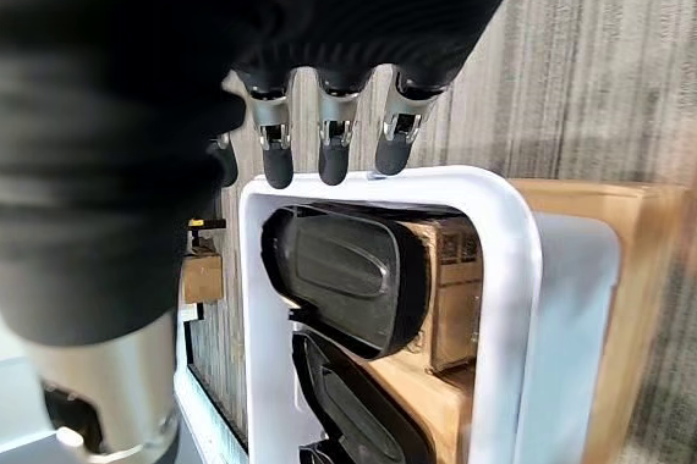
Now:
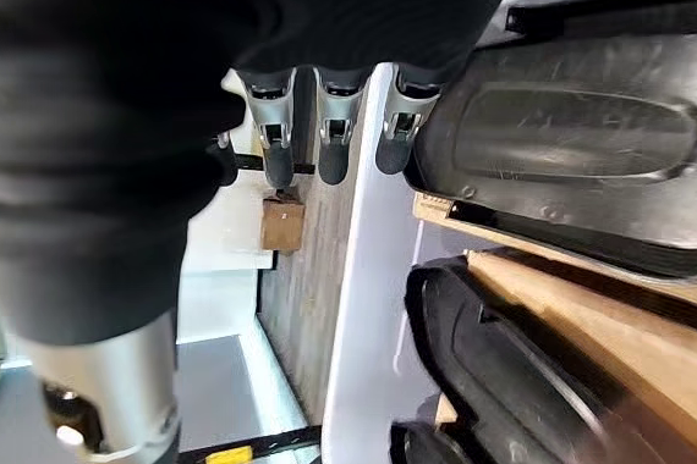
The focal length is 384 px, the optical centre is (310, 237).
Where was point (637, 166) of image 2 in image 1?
[372, 283]
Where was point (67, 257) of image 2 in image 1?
on the gripper
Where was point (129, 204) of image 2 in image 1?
on the gripper
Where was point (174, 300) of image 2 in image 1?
on the gripper
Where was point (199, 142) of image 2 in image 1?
on the gripper
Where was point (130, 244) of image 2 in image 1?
on the gripper
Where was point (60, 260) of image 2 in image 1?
on the gripper
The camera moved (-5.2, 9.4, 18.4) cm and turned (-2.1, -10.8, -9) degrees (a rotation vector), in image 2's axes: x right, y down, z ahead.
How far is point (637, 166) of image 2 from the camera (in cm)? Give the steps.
Same point in image 1: (372, 283)
Lens distortion: small
Corrected for the turn = (372, 283) rotated by (2.1, 10.8, 9) degrees = (441, 286)
Parallax in x = 441 - 637 = -196 px
Pixels from centre = 441 - 310 = 131 px
Depth = (focal length * move right - pixels from centre * move ahead) / parallax = (384 * (-5.2) - 131 * 18.4) / (-196) = (-1996.8 - 2410.4) / (-196) = -4407.2 / (-196) = 22.5 cm
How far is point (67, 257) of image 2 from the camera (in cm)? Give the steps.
Same point in image 1: it moves with the camera, so can't triangulate
Depth ~ 6.5 cm
